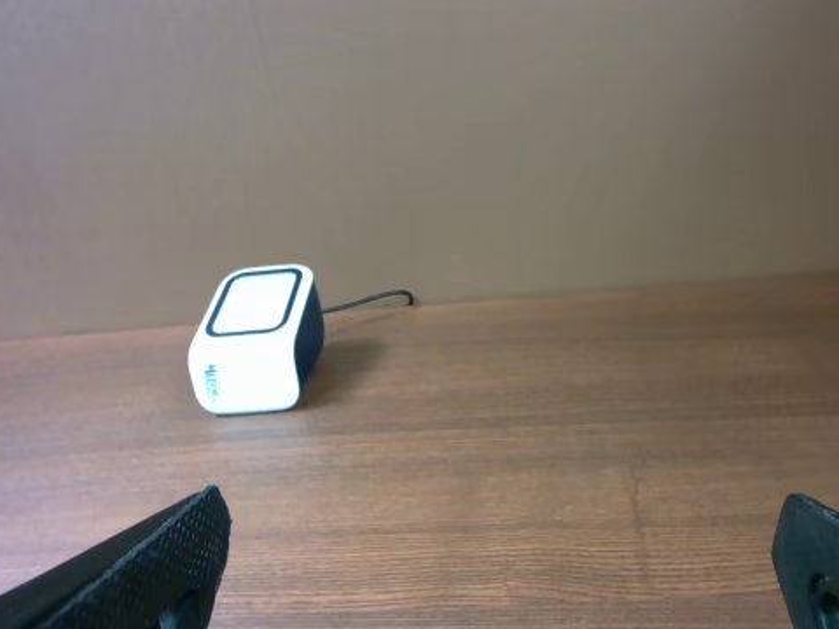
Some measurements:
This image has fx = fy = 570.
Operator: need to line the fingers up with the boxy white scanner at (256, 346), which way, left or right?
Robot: left
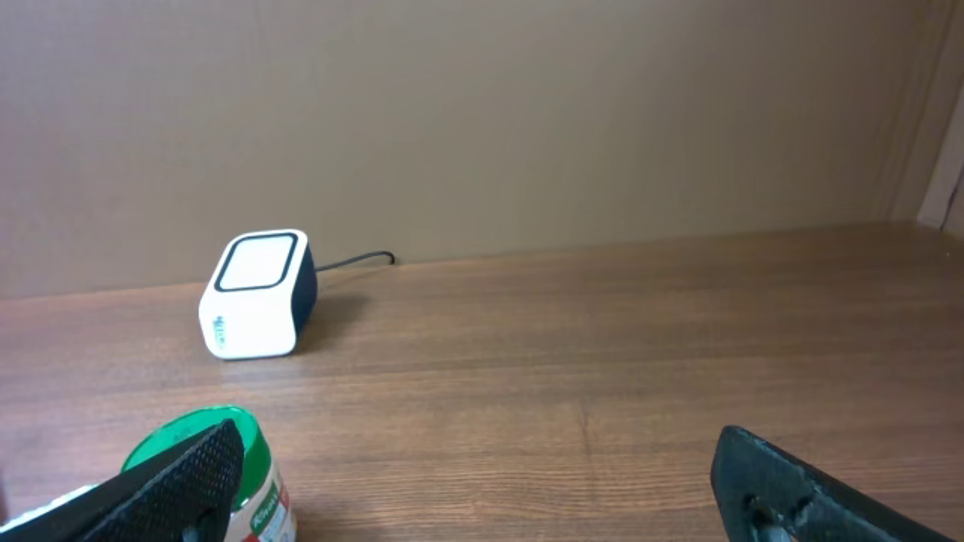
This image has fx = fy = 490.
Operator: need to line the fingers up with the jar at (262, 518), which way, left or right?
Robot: left
